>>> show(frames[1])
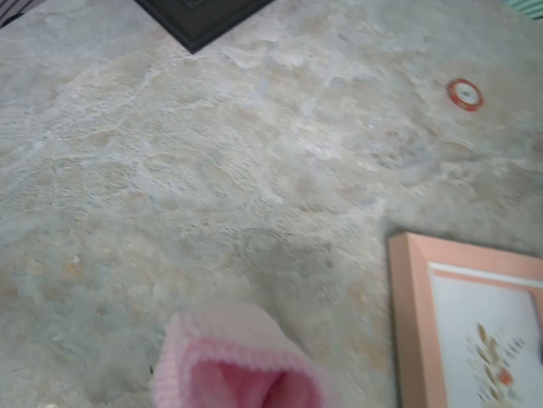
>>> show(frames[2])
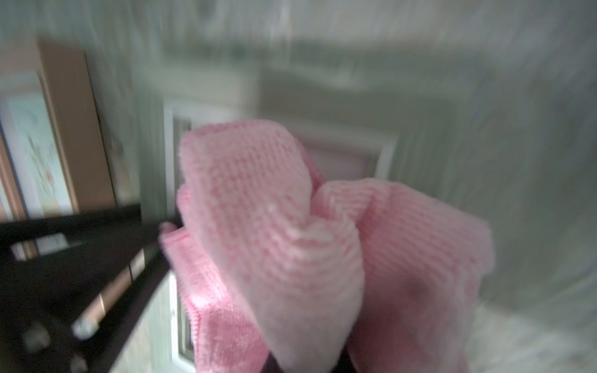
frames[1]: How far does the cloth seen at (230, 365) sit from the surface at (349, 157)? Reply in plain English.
Between the surface at (349, 157) and the cloth seen at (230, 365), the distance is 21.8 cm.
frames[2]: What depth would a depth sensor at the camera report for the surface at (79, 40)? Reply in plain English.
The depth at the surface at (79, 40) is 12.6 cm.
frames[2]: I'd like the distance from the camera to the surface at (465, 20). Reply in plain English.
Judging by eye, the surface at (465, 20) is 7.1 cm from the camera.
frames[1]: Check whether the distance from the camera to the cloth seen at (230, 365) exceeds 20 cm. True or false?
false
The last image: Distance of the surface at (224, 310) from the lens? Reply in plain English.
Relative to the camera, the surface at (224, 310) sits at a depth of 9.9 cm.
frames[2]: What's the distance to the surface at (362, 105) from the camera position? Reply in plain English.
The distance from the camera to the surface at (362, 105) comes out to 8.6 cm.
